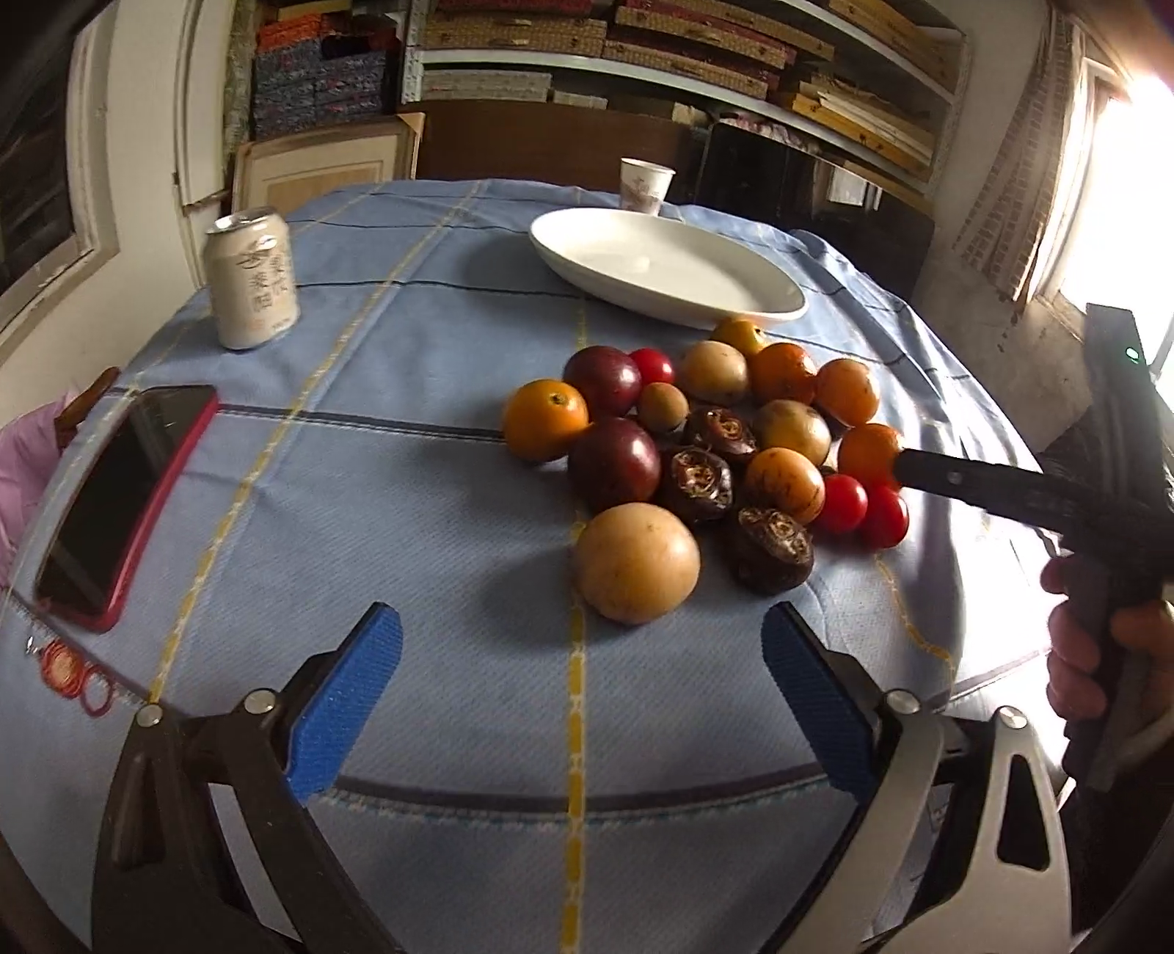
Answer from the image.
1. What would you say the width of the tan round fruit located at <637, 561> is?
4.3 centimeters
